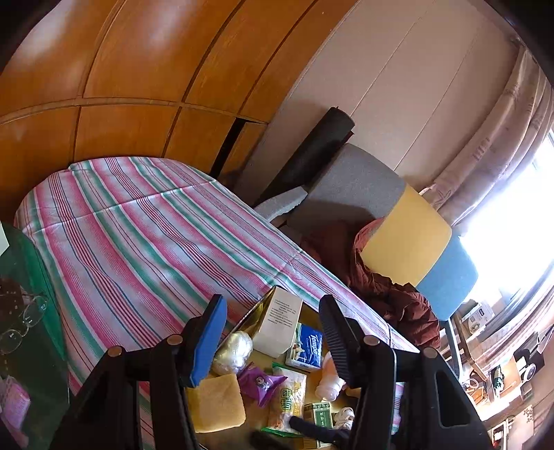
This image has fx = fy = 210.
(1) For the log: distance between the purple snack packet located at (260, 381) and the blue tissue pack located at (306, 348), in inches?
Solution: 4.0 inches
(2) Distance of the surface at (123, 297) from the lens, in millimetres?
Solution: 237 millimetres
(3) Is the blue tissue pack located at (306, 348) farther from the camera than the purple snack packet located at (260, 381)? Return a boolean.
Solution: true
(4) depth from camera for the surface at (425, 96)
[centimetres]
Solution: 79.1 centimetres
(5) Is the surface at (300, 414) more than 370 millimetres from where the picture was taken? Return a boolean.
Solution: false
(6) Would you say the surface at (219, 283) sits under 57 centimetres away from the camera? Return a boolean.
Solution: true
